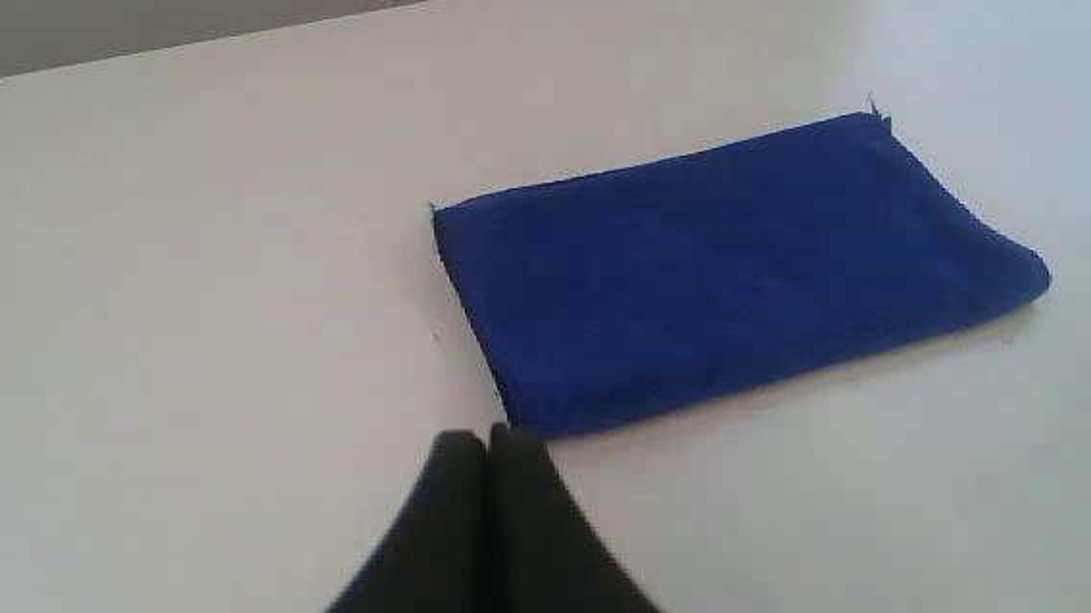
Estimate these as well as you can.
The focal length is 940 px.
The maximum extent of the blue towel at <736, 264> is roughly 0.28 meters.
